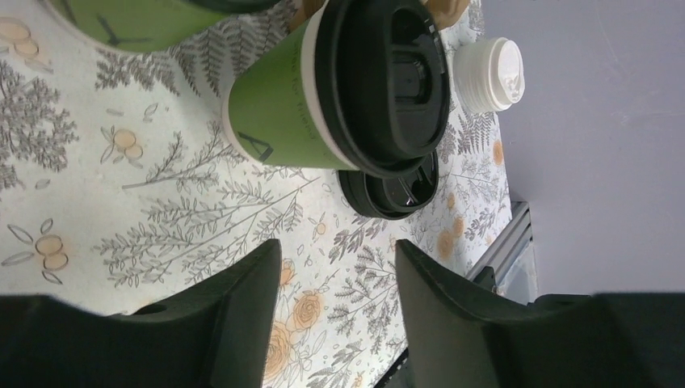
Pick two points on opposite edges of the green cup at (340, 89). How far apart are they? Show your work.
True span: about 12.5 cm
Opposite edges: (229, 89), (448, 89)
Span in the image = 448 - 229 = 219 px
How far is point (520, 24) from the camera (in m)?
0.556
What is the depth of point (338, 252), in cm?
29.6
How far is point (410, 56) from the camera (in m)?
0.155
